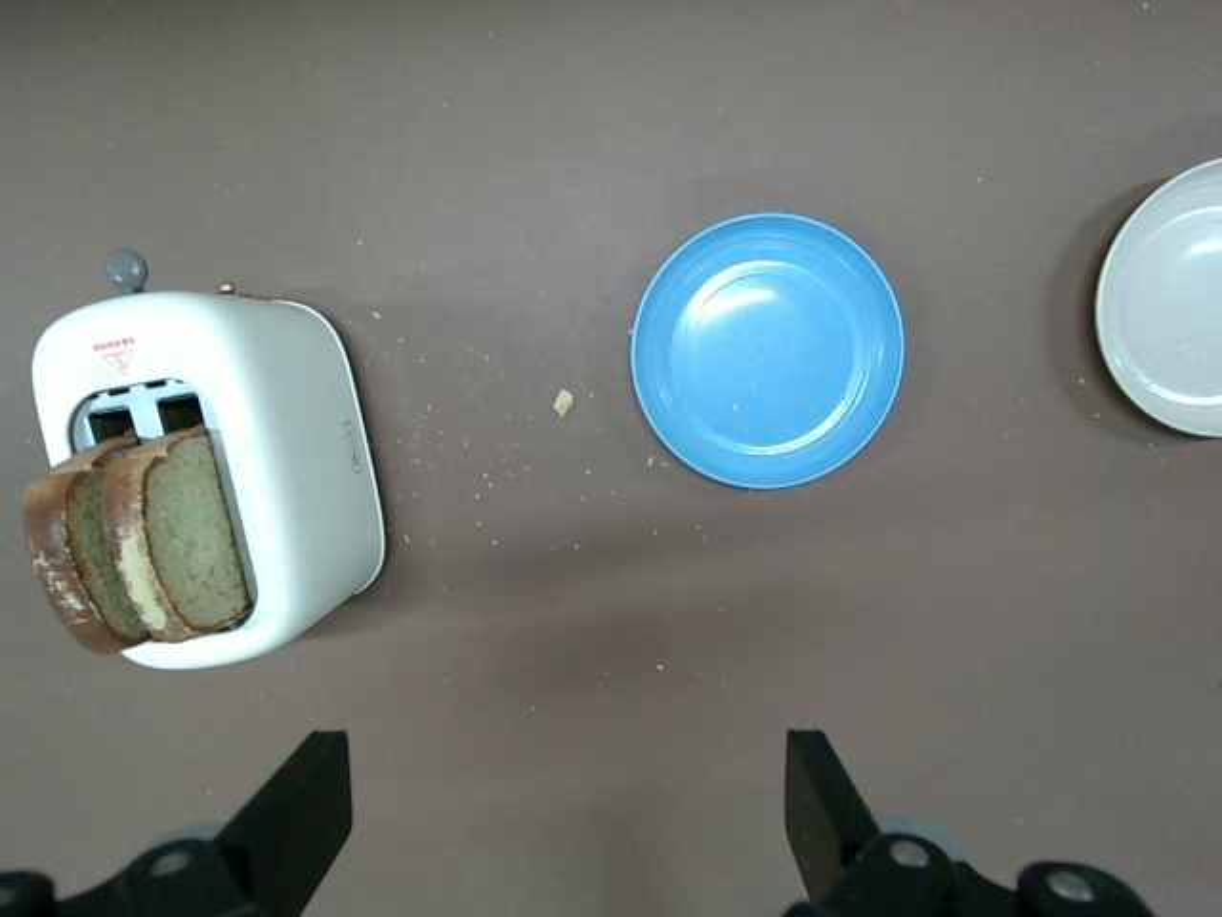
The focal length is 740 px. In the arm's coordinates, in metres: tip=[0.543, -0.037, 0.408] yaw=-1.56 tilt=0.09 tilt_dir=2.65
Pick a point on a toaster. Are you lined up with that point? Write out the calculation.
Toaster: pixel (289, 449)
Going straight down, the gripper lands at: (626, 458)
Offset right in the picture ≈ -0.199 m
Offset up in the picture ≈ 0.028 m
Picture right, in the arm's axes = (cos(yaw), sin(yaw)) = (cos(-1.56), sin(-1.56)) = (0.011, -1.000)
Picture up, in the arm's axes = (-sin(yaw), cos(yaw)) = (1.000, 0.011)
Move = offset right × picture right + offset up × picture up = -0.199 × (0.011, -1.000) + 0.028 × (1.000, 0.011) = (0.026, 0.199) m
Target = tip + move = (0.543, -0.037) + (0.026, 0.199) = (0.569, 0.162) m
Distance to move = √(0.026² + 0.199²) = 0.201 m
Lined up (within 0.02 m)? 0.201 ≥ 0.02, so no
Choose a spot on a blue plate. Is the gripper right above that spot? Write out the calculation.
Blue plate: pixel (768, 348)
Going straight down, the gripper lands at: (626, 458)
Offset right in the picture ≈ 0.107 m
Offset up in the picture ≈ 0.082 m
Picture right, in the arm's axes = (cos(yaw), sin(yaw)) = (cos(-1.56), sin(-1.56)) = (0.011, -1.000)
Picture up, in the arm's axes = (-sin(yaw), cos(yaw)) = (1.000, 0.011)
Move = offset right × picture right + offset up × picture up = 0.107 × (0.011, -1.000) + 0.082 × (1.000, 0.011) = (0.083, -0.106) m
Target = tip + move = (0.543, -0.037) + (0.083, -0.106) = (0.626, -0.143) m
Distance to move = √(0.083² + (-0.106)²) = 0.135 m
Lined up (within 0.02 m)? 0.135 ≥ 0.02, so no
